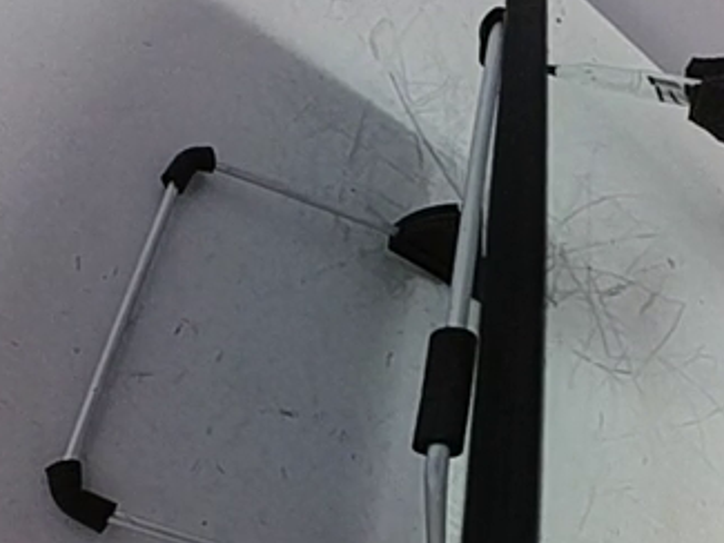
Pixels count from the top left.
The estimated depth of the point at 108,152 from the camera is 30 centimeters.
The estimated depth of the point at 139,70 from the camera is 33 centimeters.
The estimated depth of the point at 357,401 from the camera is 29 centimeters.
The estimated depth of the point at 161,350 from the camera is 27 centimeters.
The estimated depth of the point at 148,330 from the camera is 27 centimeters.
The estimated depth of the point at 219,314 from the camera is 29 centimeters.
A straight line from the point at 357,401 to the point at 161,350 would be 8 centimeters long.
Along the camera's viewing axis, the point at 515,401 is 7 centimeters out.
